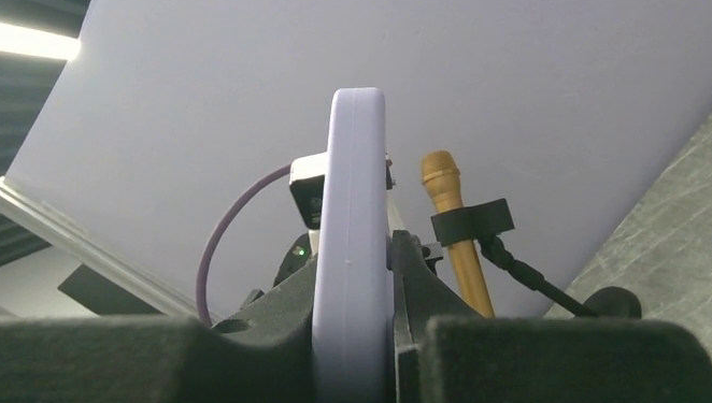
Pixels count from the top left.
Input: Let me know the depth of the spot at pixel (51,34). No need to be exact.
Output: 2421 mm
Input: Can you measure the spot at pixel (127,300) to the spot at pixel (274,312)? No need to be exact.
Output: 935 mm
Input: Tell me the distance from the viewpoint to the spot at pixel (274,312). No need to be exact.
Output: 83 mm
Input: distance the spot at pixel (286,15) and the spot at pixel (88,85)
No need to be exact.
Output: 350 mm
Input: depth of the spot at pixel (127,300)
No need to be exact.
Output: 908 mm
